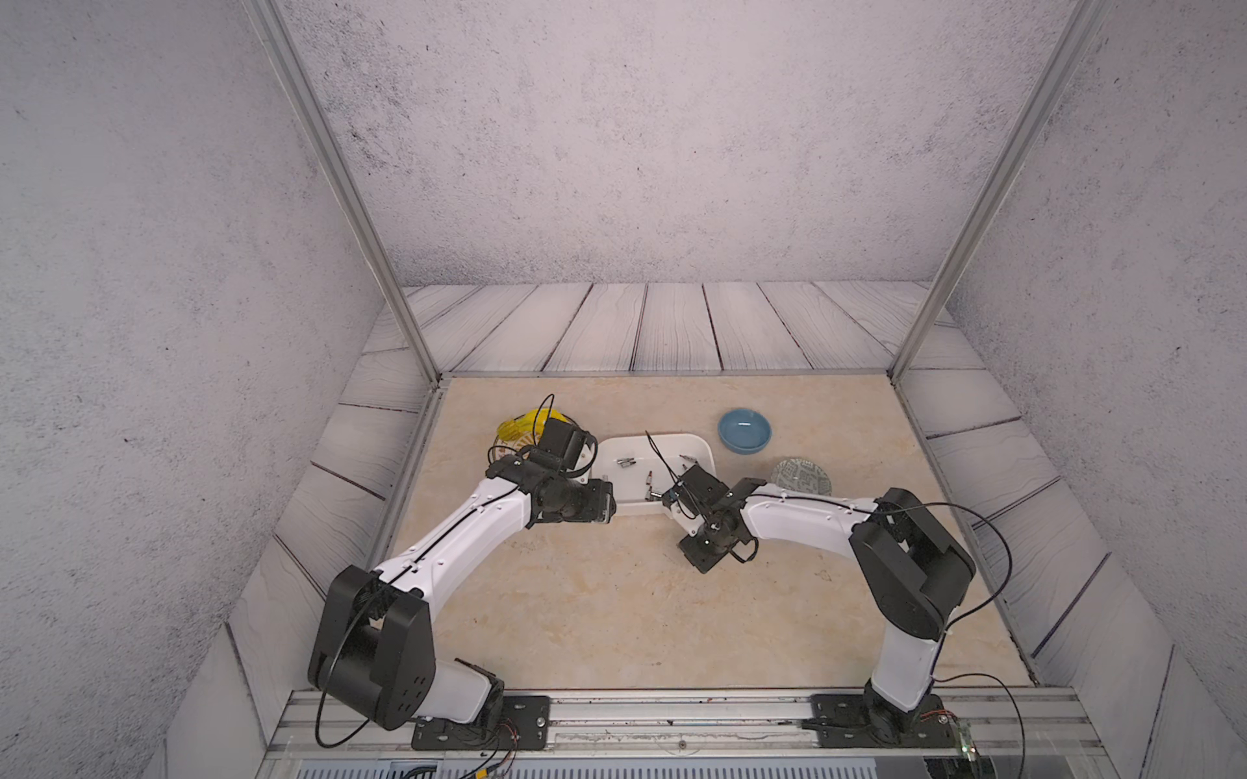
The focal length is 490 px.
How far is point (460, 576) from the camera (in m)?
0.490
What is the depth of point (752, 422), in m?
1.086
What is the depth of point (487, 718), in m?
0.655
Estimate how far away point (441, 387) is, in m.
1.252
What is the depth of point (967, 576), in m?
0.507
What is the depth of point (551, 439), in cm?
67.7
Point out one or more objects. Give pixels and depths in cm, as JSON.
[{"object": "blue bowl", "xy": [746, 432], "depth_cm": 109.2}]
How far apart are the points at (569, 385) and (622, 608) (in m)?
0.568
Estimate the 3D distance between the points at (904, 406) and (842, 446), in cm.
26.8
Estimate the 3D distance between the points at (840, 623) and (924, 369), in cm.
65.6
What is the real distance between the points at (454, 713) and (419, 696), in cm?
16.4
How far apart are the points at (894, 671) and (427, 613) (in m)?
0.546
